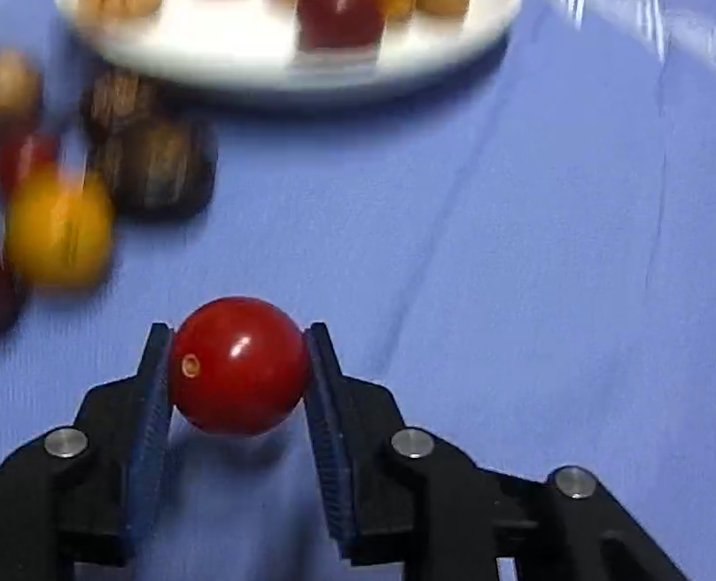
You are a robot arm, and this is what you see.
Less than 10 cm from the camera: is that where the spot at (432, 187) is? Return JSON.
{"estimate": false}
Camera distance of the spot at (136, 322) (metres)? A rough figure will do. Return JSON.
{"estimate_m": 0.17}
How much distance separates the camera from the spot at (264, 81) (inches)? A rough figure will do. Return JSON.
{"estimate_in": 8}
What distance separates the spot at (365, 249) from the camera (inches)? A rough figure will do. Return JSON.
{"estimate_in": 8}
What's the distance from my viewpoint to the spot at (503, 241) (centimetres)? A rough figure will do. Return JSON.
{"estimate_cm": 20}
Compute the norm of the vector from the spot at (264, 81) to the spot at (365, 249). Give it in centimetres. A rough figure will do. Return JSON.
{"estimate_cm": 7}
